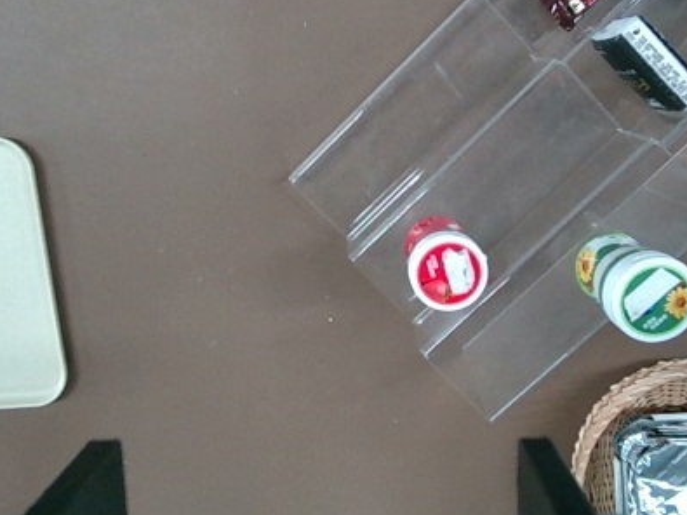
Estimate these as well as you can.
The z-distance from the camera to pixel [473, 225] is 61 centimetres.
Pixel [23, 463] is at a depth of 69 centimetres.
Measured in 3D, the distance from pixel [23, 463] to pixel [275, 465] is 24 centimetres.
A string stretched from pixel [258, 221] to pixel [548, 390] would measure 31 centimetres.
